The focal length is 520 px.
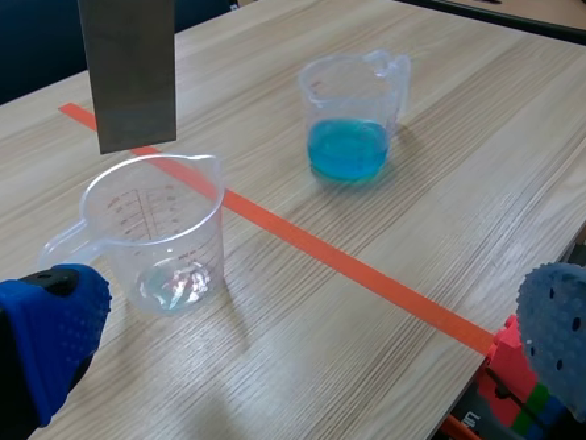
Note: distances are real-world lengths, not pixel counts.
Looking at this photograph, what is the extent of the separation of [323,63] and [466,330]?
274 mm

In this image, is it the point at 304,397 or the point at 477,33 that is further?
the point at 477,33

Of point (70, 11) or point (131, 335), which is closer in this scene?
point (131, 335)

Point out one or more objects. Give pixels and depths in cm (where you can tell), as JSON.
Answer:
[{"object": "blue beaker", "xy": [350, 112]}, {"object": "clear beaker", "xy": [157, 233]}, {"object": "blue chair", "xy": [46, 32], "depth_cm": 72.7}]

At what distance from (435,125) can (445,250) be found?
197 mm

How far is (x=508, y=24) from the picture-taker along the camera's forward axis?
795mm

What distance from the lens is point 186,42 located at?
0.765 meters

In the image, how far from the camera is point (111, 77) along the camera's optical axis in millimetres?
253

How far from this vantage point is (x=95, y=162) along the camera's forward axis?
52.6 cm

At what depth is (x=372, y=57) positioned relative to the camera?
49.4cm

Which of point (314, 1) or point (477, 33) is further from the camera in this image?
point (314, 1)

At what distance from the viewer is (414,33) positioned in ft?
2.499

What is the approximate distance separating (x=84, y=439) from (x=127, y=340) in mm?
74

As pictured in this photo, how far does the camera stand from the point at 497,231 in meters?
0.434

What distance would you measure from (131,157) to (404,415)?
1.217 ft

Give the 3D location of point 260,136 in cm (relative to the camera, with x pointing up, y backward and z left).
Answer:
(8.8, -55.8, 3.5)

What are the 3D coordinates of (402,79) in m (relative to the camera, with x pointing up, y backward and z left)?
(0.122, -0.470, -0.095)

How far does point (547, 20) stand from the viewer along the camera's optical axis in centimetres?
77.1
